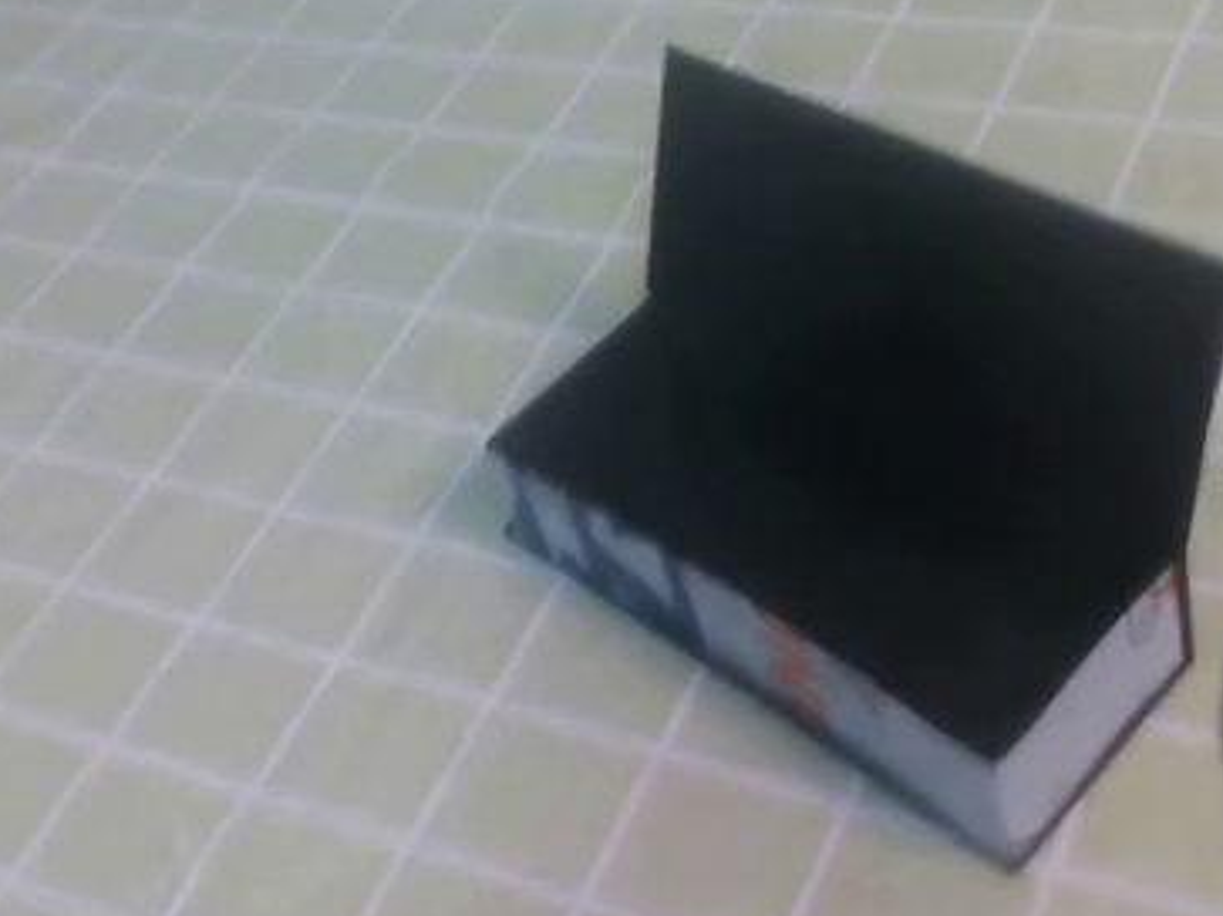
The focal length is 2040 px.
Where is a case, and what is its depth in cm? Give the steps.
Pixel: (901, 469)
Edge pixels: (612, 334), (1188, 597)
Apparent span = sqrt((1188 - 612)**2 + (597 - 334)**2) = 633 px
Actual span ~ 16.5 cm
Depth = focal length * actual span / apparent span = 2040 * 16.5 / 633 = 53.2 cm
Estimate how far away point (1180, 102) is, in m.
0.619
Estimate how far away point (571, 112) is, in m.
0.692
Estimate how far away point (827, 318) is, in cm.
48.7
